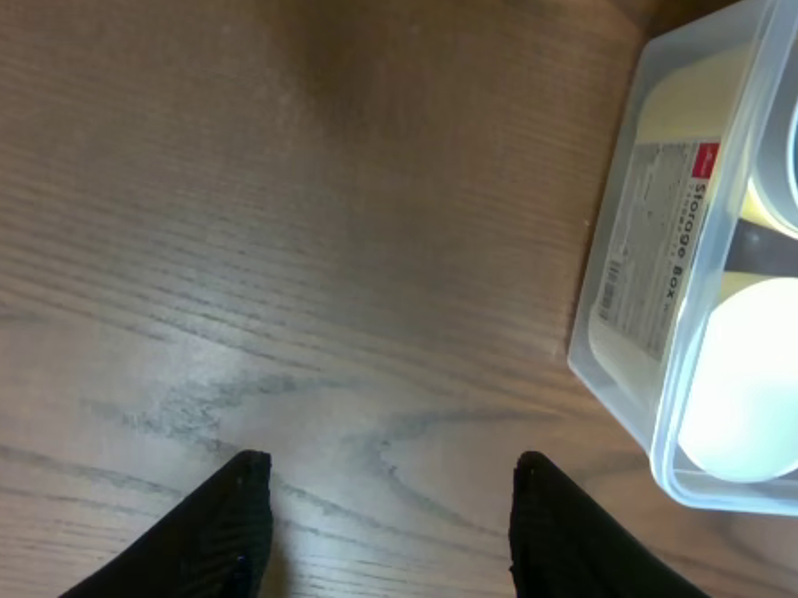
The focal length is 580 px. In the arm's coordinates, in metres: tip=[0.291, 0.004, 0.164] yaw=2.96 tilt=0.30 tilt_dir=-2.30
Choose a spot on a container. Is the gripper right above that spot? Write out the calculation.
Container: pixel (673, 233)
Spot straight below the gripper: (317, 278)
Offset right in the picture ≈ 0.121 m
Offset up in the picture ≈ 0.029 m
Picture right, in the arm's axes = (cos(yaw), sin(yaw)) = (cos(2.96), sin(2.96)) = (-0.984, 0.181)
Picture up, in the arm's axes = (-sin(yaw), cos(yaw)) = (-0.181, -0.984)
Move = offset right * picture right + offset up * picture up = 0.121 * (-0.984, 0.181) + 0.029 * (-0.181, -0.984) = (-0.124, -0.007) m
Goal = tip + move = (0.291, 0.004) + (-0.124, -0.007) = (0.167, -0.003) m
Distance to move = sqrt((-0.124)^2 + (-0.007)^2) = 0.124 m
Lined up (within 0.02 m)? 0.124 >= 0.02, so no
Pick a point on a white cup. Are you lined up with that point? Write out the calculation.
White cup: pixel (777, 376)
Spot straight below the gripper: (317, 278)
Offset right in the picture ≈ 0.159 m
Offset up in the picture ≈ -0.021 m
Picture right, in the arm's axes = (cos(yaw), sin(yaw)) = (cos(2.96), sin(2.96)) = (-0.984, 0.181)
Picture up, in the arm's axes = (-sin(yaw), cos(yaw)) = (-0.181, -0.984)
Move = offset right * picture right + offset up * picture up = 0.159 * (-0.984, 0.181) + (-0.021) * (-0.181, -0.984) = (-0.153, 0.049) m
Goal = tip + move = (0.291, 0.004) + (-0.153, 0.049) = (0.138, 0.053) m
Distance to move = sqrt((-0.153)^2 + 0.049^2) = 0.161 m
Lined up (within 0.02 m)? 0.161 >= 0.02, so no
